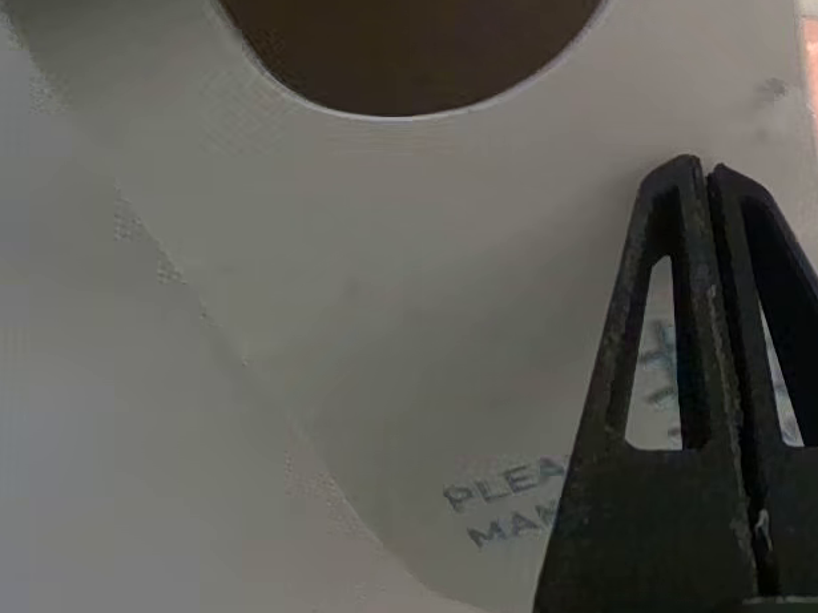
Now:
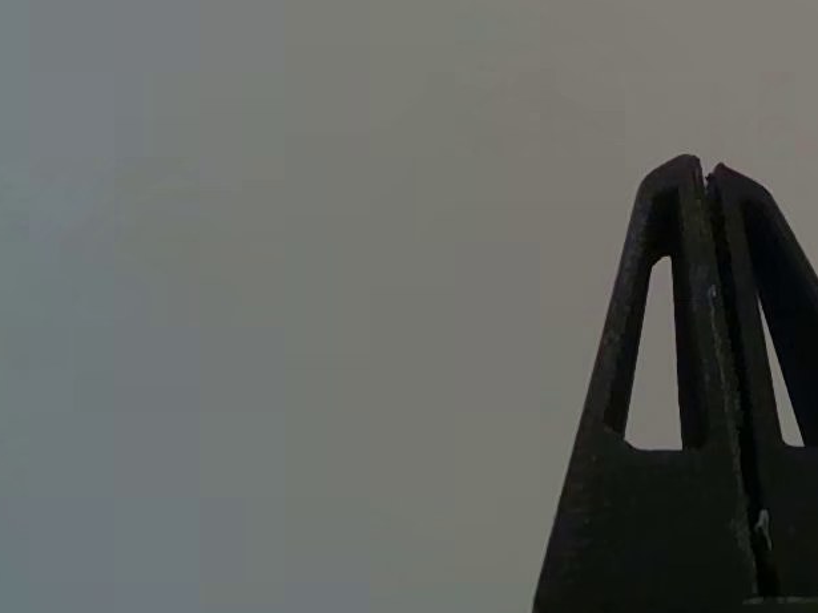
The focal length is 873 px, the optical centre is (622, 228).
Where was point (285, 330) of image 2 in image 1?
out of view
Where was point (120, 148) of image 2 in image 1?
out of view
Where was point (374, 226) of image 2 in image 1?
out of view
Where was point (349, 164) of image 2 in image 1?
out of view
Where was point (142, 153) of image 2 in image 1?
out of view
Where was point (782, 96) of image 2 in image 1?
out of view
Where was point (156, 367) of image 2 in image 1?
out of view
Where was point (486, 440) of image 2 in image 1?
out of view
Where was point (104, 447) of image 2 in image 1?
out of view
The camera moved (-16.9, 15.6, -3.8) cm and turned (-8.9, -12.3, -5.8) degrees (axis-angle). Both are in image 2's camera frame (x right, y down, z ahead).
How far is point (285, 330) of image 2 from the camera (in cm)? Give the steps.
In image 1: out of view, so can't triangulate
Depth by eye ≈ 33.6 cm
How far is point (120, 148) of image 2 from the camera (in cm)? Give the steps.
In image 1: out of view, so can't triangulate
Depth by eye ≈ 28.8 cm
